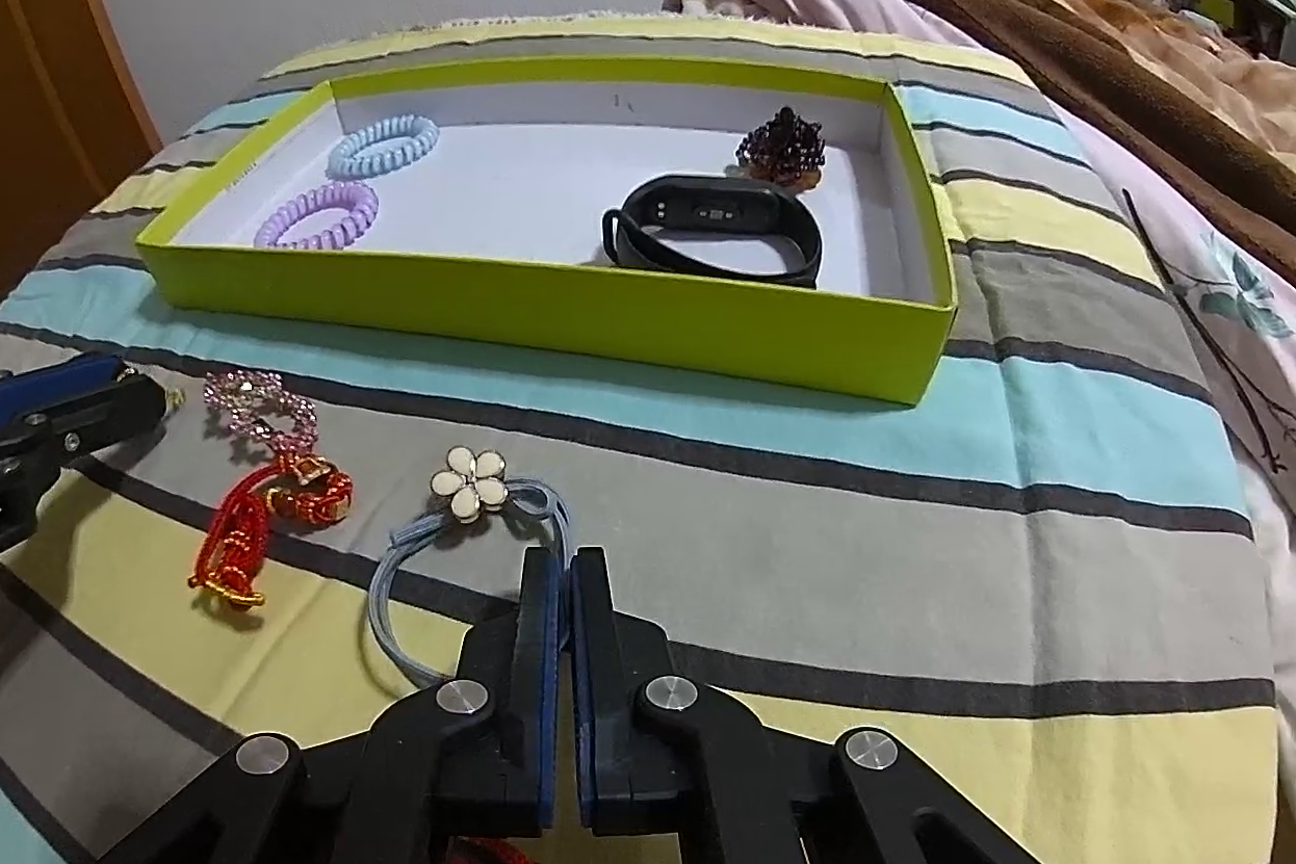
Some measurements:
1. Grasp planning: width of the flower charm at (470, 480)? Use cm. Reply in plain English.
The width of the flower charm at (470, 480) is 1.7 cm.
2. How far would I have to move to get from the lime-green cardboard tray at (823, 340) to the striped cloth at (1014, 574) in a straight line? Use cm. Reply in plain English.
From the lime-green cardboard tray at (823, 340) to the striped cloth at (1014, 574) it is 7.5 cm.
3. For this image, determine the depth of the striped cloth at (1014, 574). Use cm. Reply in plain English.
The striped cloth at (1014, 574) is at a depth of 11.7 cm.
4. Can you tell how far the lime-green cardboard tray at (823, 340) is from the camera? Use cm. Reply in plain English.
The camera's distance to the lime-green cardboard tray at (823, 340) comes out to 14.6 cm.
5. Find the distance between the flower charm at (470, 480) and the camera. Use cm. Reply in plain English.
Relative to the camera, the flower charm at (470, 480) sits at a depth of 14.8 cm.
